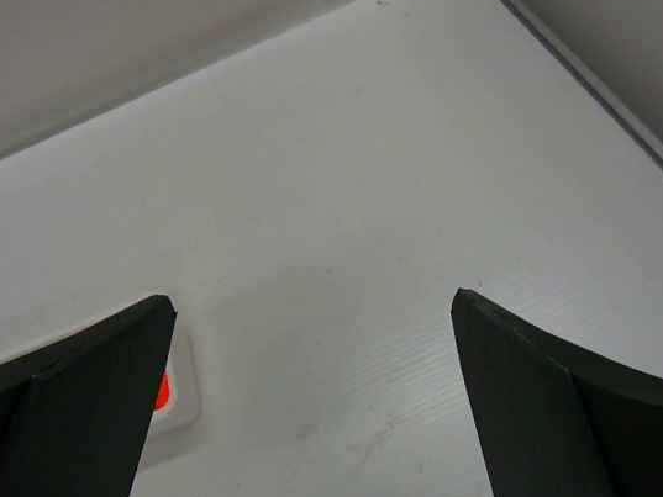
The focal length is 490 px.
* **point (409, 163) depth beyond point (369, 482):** 11.3 cm
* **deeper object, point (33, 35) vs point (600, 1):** point (33, 35)
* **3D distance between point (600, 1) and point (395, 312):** 34.1 cm
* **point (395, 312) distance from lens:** 38.9 cm
